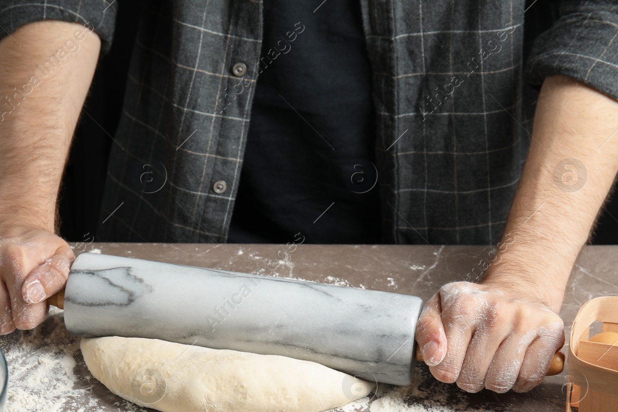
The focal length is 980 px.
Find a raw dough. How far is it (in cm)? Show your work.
Pixel: (216, 379)
Endpoints: (87, 362), (372, 389)
Apparent span = √((372 - 87)² + (389 - 362)²) = 286 px
Actual span ≈ 20.5 cm
Distance from the camera = focal length · actual span / apparent span = 980 · 20.5 / 286 = 70.2 cm
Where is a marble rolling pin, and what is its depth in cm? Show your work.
Pixel: (242, 313)
Endpoints: (48, 300), (558, 372)
Apparent span = √((558 - 48)² + (372 - 300)²) = 515 px
Actual span ≈ 38.0 cm
Distance from the camera = focal length · actual span / apparent span = 980 · 38.0 / 515 = 72.3 cm
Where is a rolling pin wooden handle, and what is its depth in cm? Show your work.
Pixel: (550, 371)
Endpoints: (415, 355), (564, 366)
Apparent span = √((564 - 415)² + (366 - 355)²) = 149 px
Actual span ≈ 10.6 cm
Distance from the camera = focal length · actual span / apparent span = 980 · 10.6 / 149 = 69.7 cm
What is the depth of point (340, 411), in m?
0.711
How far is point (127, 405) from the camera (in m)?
0.713
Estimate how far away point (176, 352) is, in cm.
72.7
